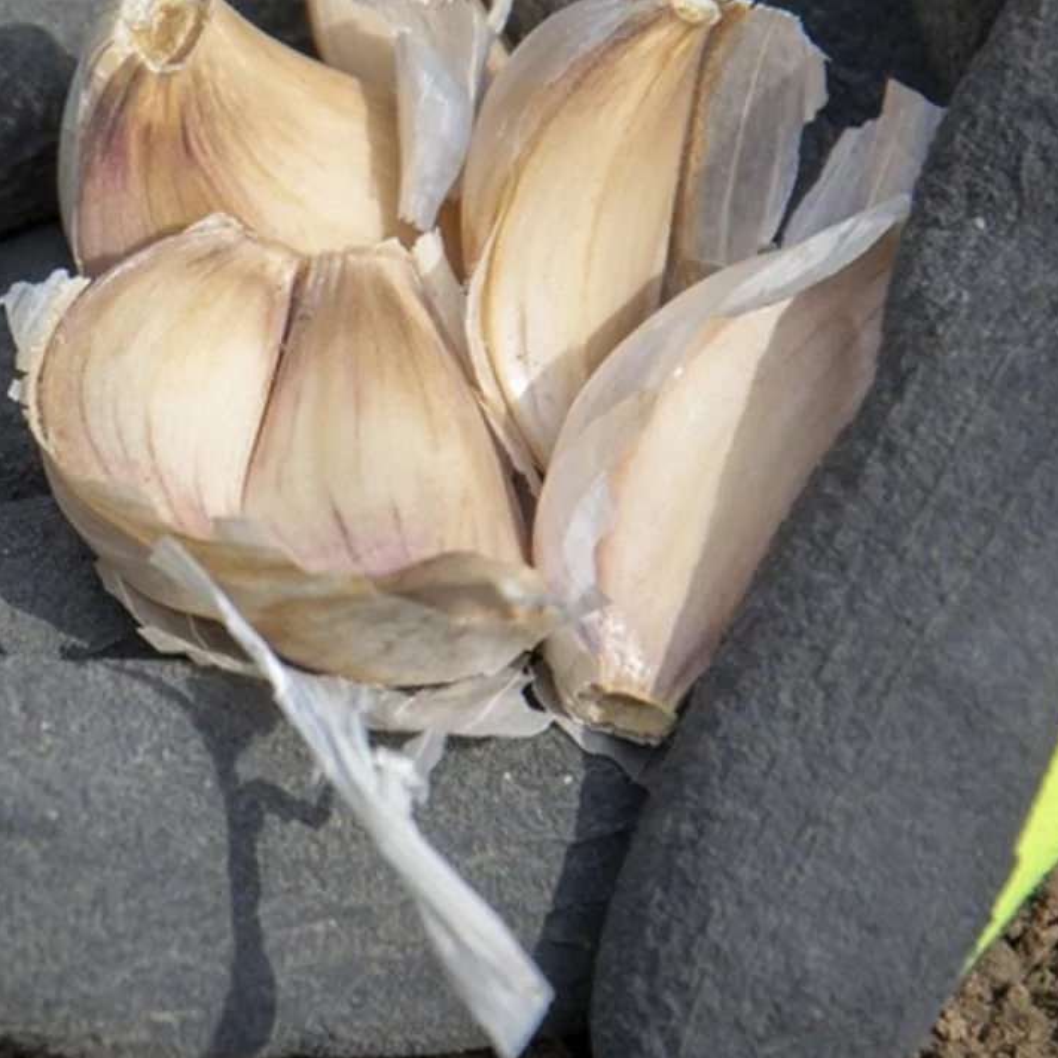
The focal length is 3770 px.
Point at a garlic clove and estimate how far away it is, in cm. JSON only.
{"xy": [700, 460], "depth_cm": 21.0}
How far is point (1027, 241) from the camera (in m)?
0.20
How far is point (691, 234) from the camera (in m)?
0.22
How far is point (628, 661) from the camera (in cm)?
20.8
